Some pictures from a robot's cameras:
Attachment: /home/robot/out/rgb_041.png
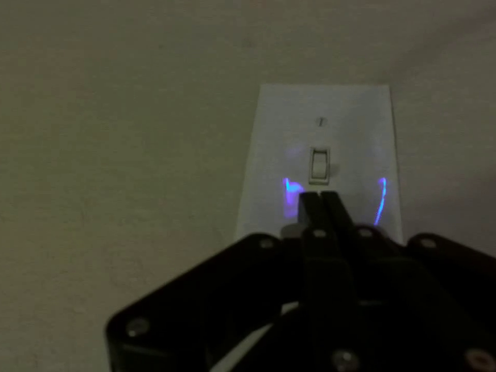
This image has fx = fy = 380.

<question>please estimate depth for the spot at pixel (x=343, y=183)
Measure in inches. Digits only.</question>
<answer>8.1</answer>
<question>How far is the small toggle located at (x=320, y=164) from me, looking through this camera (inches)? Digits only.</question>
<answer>8.4</answer>
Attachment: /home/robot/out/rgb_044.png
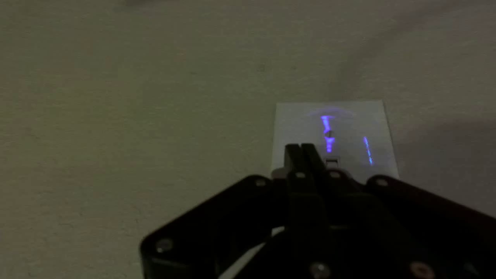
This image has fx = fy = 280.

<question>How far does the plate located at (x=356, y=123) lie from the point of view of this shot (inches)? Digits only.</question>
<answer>8.3</answer>
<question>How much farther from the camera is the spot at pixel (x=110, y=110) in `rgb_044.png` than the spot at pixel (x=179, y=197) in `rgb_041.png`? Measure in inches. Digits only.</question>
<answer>1.8</answer>
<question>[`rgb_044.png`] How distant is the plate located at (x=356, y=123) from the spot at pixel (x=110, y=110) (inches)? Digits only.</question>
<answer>8.4</answer>
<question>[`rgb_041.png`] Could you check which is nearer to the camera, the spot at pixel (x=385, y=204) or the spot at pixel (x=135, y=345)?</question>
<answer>spot at pixel (x=135, y=345)</answer>
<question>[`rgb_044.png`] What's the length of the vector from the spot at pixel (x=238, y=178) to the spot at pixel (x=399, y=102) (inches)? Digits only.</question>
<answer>5.3</answer>
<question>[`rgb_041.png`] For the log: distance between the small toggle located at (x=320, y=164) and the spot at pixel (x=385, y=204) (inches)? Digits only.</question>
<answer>1.6</answer>
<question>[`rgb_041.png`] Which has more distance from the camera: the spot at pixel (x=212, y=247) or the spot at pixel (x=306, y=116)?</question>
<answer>spot at pixel (x=306, y=116)</answer>
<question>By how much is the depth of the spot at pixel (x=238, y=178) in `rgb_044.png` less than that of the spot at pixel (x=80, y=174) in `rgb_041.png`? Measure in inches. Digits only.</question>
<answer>1.2</answer>
